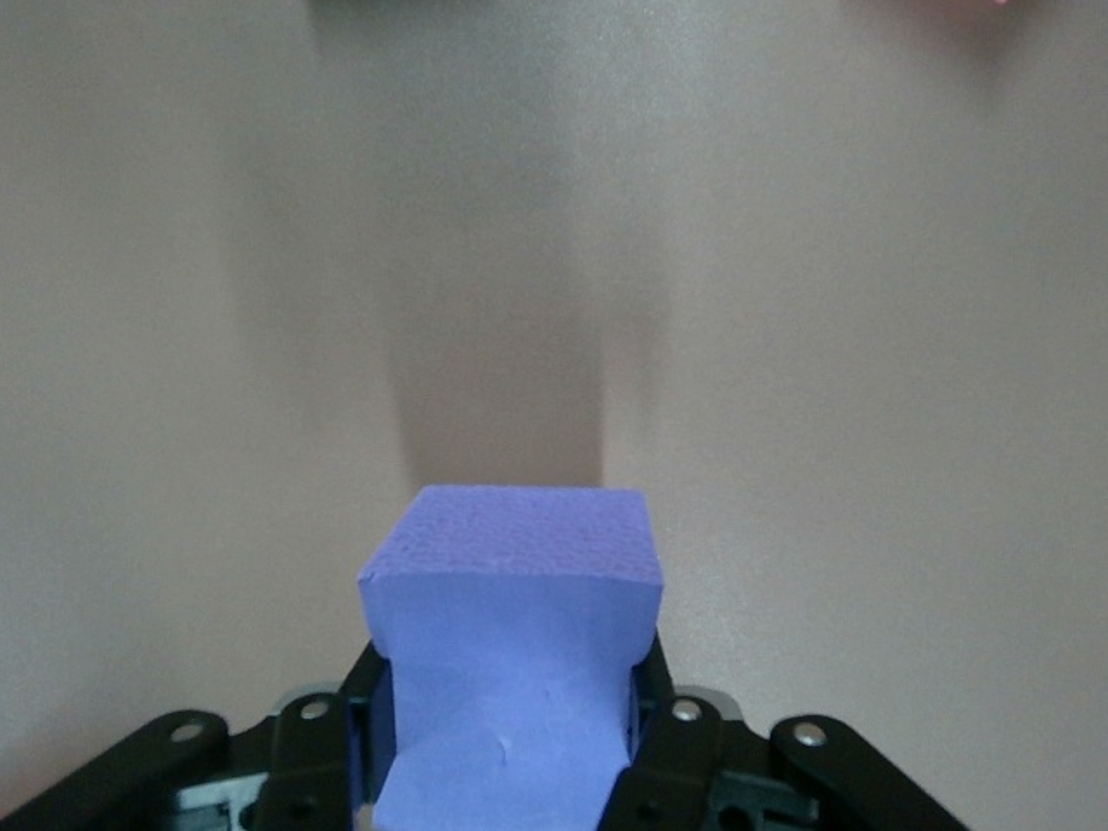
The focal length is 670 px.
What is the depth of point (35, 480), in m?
0.245
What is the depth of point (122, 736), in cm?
25.9
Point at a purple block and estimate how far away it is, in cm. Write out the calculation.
Location: (509, 598)
Endpoints: (388, 658), (641, 658)
Apparent size = 641 - 388 = 253 px
Physical size ≈ 5.1 cm
Distance from the camera = focal length · physical size / apparent size = 670 · 5.1 / 253 = 13.5 cm
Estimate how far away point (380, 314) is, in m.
0.231
